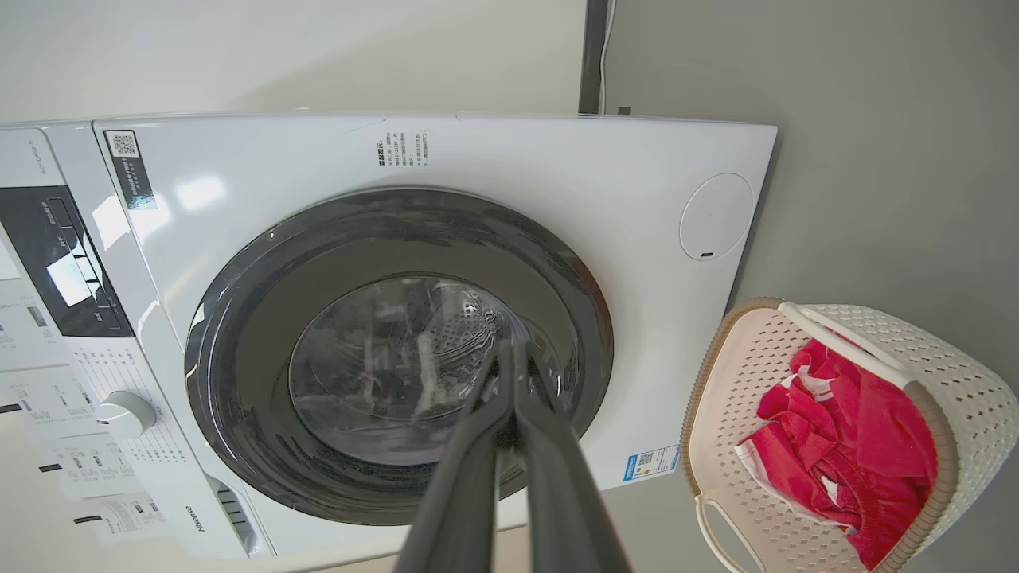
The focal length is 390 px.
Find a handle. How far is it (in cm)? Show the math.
Pixel: (872, 359)
Edges: (783, 302), (908, 382)
Span in the image = sqrt((908 - 783)^2 + (382 - 302)^2) = 148 px
Real span ≈ 10.6 cm
Distance = focal length * real span / span in the image = 390 * 10.6 / 148 = 27.9 cm
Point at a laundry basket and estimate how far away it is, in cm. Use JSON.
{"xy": [762, 341], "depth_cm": 43.1}
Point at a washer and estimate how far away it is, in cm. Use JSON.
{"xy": [313, 253], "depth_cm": 37.4}
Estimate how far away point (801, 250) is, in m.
0.480
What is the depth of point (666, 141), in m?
0.452
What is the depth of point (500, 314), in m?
0.475
